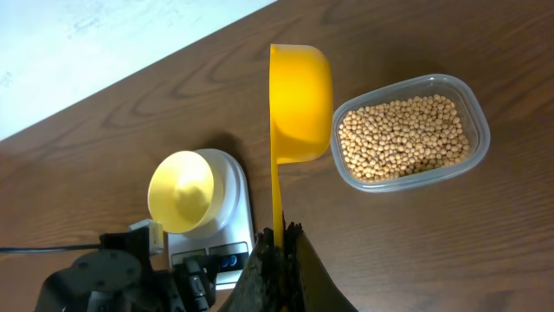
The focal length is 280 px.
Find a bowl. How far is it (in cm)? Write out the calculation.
Position in the image: (443, 85)
Opposite edges: (392, 84), (424, 185)
Apparent span = √((424 - 392)² + (185 - 84)²) = 106 px
Physical span ≈ 12.1 cm
Depth = focal length × physical span / apparent span = 280 × 12.1 / 106 = 32.0 cm
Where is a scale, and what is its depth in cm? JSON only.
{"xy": [222, 238], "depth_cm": 42.7}
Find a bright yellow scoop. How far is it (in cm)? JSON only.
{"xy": [300, 85], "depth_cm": 10.6}
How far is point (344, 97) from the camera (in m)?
0.433
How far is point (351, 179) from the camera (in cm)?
32.4
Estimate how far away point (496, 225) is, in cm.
31.9
